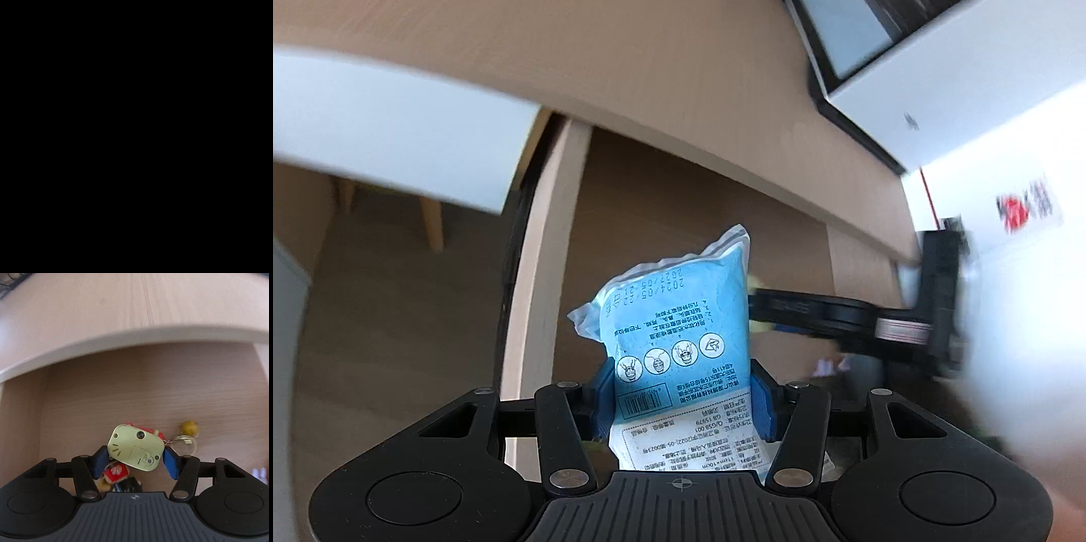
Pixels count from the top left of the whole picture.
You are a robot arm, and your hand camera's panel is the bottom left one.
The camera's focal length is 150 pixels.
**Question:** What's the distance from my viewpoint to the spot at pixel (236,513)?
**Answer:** 0.038 m

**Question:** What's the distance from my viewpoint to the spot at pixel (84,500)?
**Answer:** 0.053 m

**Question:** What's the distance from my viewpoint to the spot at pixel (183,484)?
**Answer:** 0.065 m

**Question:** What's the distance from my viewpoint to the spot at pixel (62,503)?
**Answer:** 0.047 m

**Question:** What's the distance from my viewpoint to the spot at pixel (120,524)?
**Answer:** 0.041 m

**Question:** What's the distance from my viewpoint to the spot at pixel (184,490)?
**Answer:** 0.059 m

